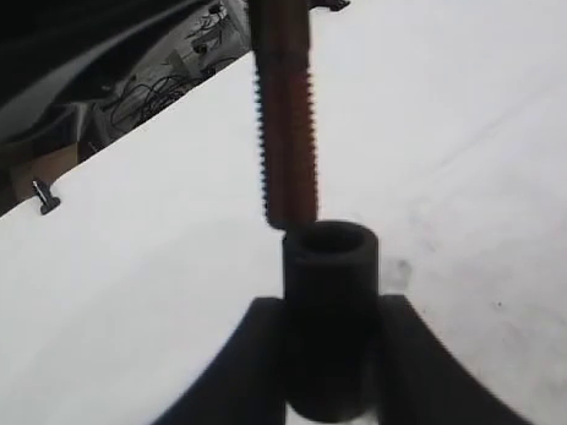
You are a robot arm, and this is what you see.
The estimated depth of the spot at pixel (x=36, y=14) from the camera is 4.3 inches.
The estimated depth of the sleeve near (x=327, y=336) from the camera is 4.1 inches.
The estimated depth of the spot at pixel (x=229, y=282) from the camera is 16.7 inches.
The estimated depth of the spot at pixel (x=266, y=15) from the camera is 3.4 inches.
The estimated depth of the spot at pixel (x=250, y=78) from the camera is 26.8 inches.
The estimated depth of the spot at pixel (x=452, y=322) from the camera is 12.4 inches.
